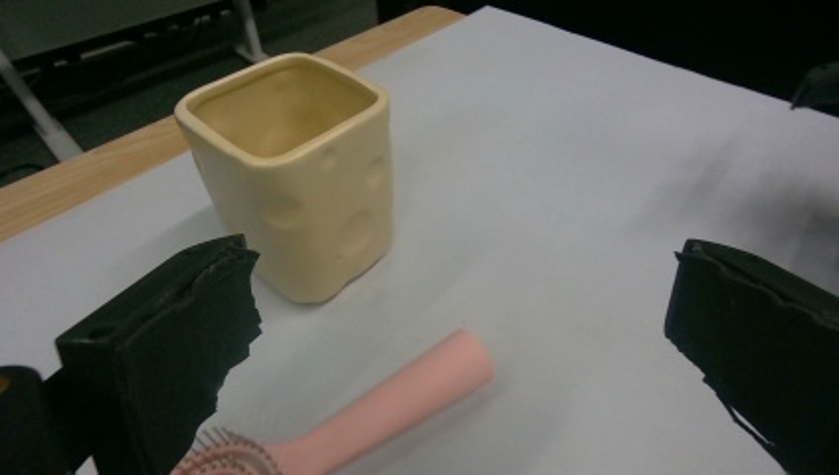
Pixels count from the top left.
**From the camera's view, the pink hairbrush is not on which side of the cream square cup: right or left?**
left

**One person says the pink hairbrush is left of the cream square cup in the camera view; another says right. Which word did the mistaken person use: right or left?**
left

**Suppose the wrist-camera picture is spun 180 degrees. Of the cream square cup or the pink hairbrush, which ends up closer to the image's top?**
the pink hairbrush

